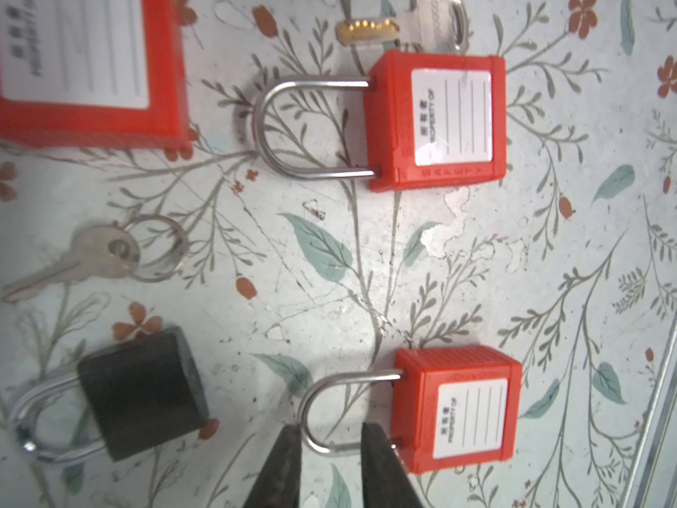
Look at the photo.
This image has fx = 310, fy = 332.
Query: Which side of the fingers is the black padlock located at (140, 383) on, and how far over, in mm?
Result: Estimate: 56 millimetres left.
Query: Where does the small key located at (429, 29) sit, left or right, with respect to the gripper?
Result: From what I can see, right.
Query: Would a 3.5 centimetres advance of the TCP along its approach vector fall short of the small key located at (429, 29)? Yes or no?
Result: yes
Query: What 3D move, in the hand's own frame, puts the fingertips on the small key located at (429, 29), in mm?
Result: It's 39 millimetres right, 110 millimetres up and 79 millimetres forward in the gripper's frame.
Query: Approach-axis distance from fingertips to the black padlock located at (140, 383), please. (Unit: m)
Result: About 0.006 metres, forward only.
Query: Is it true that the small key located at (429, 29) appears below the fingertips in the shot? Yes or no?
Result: No.
